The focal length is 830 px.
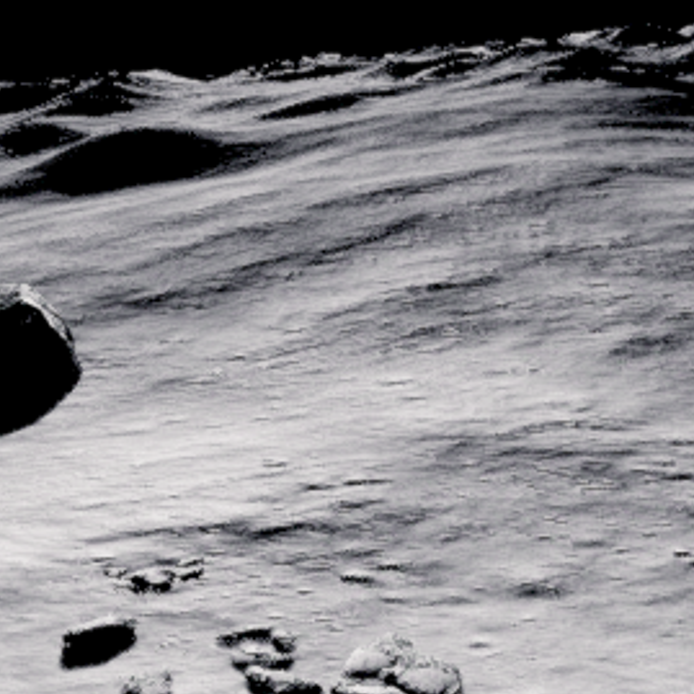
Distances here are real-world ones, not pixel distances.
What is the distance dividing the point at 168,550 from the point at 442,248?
46.8m

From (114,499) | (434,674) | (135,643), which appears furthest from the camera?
(114,499)

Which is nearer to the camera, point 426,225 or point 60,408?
point 60,408

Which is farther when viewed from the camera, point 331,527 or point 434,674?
point 331,527

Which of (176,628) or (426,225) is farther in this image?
(426,225)

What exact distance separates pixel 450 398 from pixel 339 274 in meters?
30.6

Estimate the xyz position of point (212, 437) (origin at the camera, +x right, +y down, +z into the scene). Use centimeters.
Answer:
(-501, 351, 3150)

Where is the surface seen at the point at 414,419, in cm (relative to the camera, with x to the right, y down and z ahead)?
(260, 280, 3088)

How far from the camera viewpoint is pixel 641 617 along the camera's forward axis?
16855 millimetres

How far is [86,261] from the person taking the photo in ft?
267

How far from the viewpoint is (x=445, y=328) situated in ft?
149

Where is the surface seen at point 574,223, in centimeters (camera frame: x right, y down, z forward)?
(1806, -960, 6479)

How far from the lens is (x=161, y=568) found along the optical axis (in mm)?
19669

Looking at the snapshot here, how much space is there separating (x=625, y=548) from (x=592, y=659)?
5.29 m

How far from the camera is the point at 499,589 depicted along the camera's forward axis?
18.3 m

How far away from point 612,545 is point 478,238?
47.2m

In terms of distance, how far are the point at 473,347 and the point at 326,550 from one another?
2258cm

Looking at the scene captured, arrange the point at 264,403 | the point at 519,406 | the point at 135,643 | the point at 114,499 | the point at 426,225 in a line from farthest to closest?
the point at 426,225 > the point at 264,403 > the point at 519,406 > the point at 114,499 > the point at 135,643

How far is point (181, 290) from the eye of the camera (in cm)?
6625

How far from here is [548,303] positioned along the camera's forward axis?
154 ft

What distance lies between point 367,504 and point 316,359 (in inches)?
849

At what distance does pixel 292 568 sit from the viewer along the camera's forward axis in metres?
19.5

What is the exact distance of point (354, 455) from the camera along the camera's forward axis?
27.2 meters
